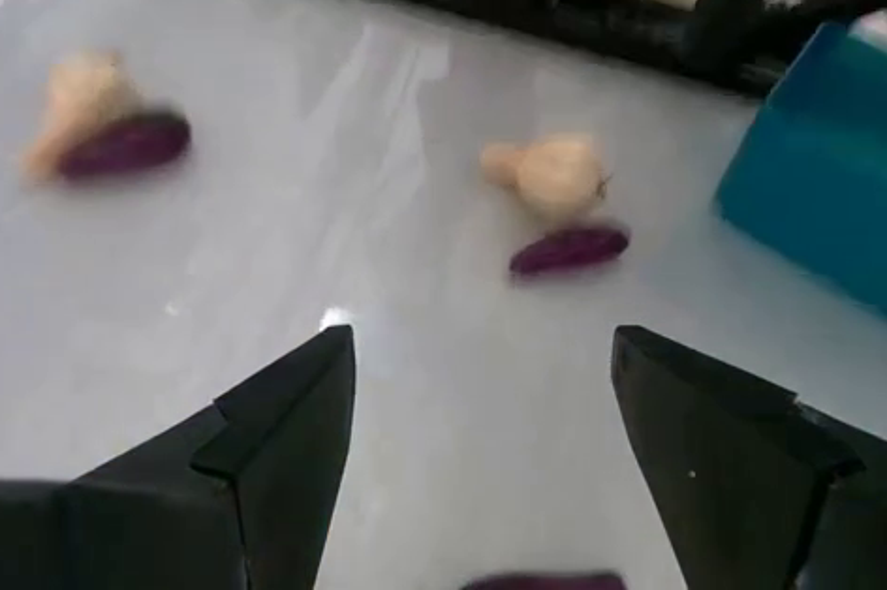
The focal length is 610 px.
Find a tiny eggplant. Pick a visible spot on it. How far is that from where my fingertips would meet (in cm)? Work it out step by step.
Where the fingertips would meet: at (486, 364), depth ≈ 11.0 cm
Tiny eggplant: at (585, 245), depth ≈ 27.8 cm
Forward = object depth - fingertip depth = 27.8 - 11.0 = 16.8 cm
Right of the fingertips ≈ 6.1 cm
Down from the fingertips ≈ -2.5 cm
Total distance = √(forward² + right² + down²) = √(16.8² + 6.1² + (-2.5)²) = 18.0 cm
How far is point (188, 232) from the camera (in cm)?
26.8
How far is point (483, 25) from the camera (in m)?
0.399
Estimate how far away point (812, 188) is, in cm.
28.2
